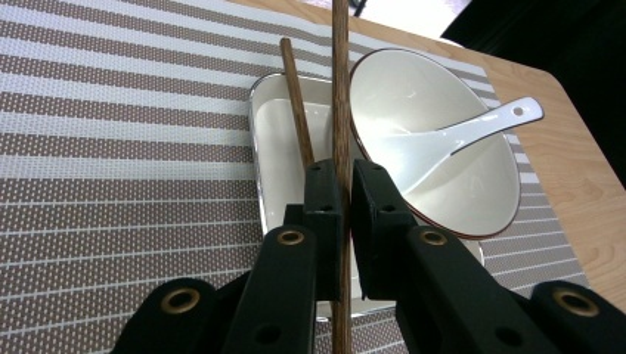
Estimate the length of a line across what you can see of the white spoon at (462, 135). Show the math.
Actual size ≈ 9.8 cm
Opposite edges: (391, 165), (537, 104)
Size in the image = √((537 − 391)² + (165 − 104)²) = 158 px
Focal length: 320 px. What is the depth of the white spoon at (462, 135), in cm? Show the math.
Depth = focal length × actual size / size in the image = 320 × 9.8 / 158 = 19.8 cm
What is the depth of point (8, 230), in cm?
12.9
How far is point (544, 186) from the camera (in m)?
0.32
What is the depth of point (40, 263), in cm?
12.9
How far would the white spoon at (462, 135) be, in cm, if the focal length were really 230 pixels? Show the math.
Depth = focal length × actual size / size in the image = 230 × 9.8 / 158 = 14.3 cm
